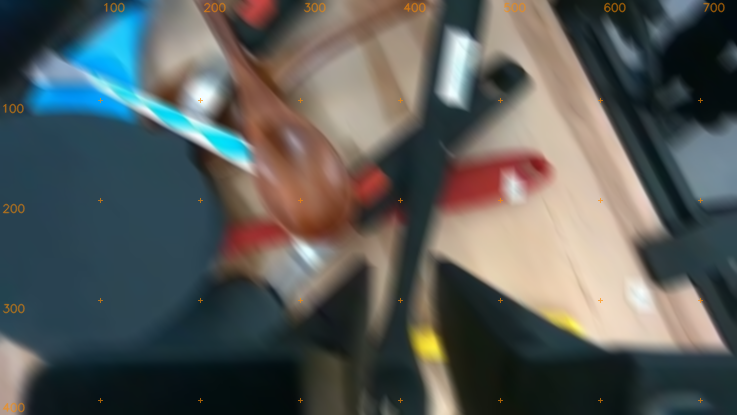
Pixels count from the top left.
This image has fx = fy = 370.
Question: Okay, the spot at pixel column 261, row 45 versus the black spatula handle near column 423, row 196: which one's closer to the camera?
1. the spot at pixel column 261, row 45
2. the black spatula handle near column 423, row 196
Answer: 2

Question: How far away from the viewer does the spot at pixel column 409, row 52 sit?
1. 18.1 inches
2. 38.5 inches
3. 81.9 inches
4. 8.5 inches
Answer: 4

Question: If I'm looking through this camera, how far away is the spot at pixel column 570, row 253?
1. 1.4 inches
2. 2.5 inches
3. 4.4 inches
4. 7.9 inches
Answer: 4

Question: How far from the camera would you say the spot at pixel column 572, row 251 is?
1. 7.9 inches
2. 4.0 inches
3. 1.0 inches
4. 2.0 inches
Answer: 1

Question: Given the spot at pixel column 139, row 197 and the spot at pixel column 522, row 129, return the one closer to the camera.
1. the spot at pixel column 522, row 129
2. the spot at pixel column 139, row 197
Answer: 2

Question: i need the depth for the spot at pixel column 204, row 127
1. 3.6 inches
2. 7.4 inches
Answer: 2

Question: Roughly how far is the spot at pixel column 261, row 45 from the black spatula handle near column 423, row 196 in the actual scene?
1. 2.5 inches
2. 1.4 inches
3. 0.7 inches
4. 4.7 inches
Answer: 4

